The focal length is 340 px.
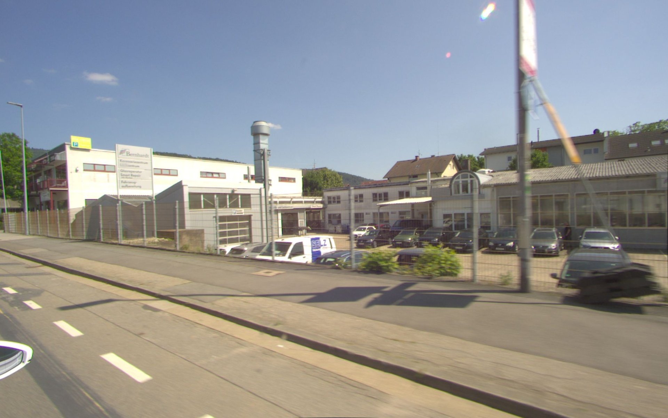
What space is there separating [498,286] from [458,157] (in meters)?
70.8

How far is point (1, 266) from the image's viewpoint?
10472mm

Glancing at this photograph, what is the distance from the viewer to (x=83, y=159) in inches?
1548

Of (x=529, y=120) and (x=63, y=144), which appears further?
(x=63, y=144)

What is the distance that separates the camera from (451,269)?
703 centimetres

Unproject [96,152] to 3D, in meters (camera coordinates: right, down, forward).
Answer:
(-28.11, -7.19, 40.28)

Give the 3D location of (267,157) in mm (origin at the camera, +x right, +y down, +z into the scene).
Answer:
(-5181, -4259, 26423)

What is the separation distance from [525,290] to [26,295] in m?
14.2

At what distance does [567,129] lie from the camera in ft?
15.3

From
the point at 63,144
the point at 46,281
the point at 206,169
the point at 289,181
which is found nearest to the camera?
the point at 46,281

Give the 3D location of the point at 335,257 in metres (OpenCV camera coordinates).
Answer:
(0.03, 0.88, 7.47)

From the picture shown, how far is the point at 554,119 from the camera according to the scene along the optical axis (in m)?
4.54

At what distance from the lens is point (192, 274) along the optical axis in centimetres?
772

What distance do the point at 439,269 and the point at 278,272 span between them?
3.38m

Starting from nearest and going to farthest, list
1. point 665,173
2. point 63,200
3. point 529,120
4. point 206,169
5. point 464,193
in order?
point 529,120
point 665,173
point 464,193
point 63,200
point 206,169

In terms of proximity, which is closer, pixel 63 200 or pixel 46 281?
pixel 46 281

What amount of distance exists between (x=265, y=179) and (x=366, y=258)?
67.9 feet

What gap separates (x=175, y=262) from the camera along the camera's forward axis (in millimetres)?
9267

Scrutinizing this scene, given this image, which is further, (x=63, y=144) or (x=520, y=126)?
(x=63, y=144)

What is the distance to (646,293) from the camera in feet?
13.1

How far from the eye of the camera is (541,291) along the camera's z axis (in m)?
12.2

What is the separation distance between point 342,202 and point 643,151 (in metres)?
43.9

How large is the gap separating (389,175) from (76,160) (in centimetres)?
5457
